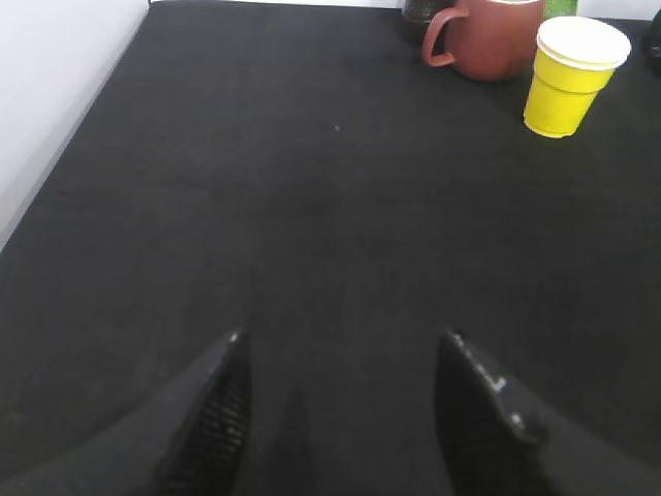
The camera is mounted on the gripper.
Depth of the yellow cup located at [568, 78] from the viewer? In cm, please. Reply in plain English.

Looking through the camera, the yellow cup located at [568, 78] is about 39.6 centimeters away.

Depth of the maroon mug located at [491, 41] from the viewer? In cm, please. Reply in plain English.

Looking through the camera, the maroon mug located at [491, 41] is about 47.7 centimeters away.

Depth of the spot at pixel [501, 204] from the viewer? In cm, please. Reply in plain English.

Looking through the camera, the spot at pixel [501, 204] is about 40.8 centimeters away.

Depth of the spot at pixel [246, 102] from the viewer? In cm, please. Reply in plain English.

Looking through the camera, the spot at pixel [246, 102] is about 48.9 centimeters away.

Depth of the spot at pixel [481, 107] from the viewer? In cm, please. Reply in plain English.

Looking through the camera, the spot at pixel [481, 107] is about 49.3 centimeters away.

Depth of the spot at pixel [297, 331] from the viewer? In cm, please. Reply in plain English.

Looking through the camera, the spot at pixel [297, 331] is about 32.5 centimeters away.

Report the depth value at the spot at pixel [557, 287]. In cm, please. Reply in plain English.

In camera coordinates, the spot at pixel [557, 287] has a depth of 35.1 centimeters.

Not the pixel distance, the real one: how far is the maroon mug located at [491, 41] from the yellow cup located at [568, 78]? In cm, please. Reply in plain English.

Measured point to point, the maroon mug located at [491, 41] and the yellow cup located at [568, 78] are 10.5 centimeters apart.

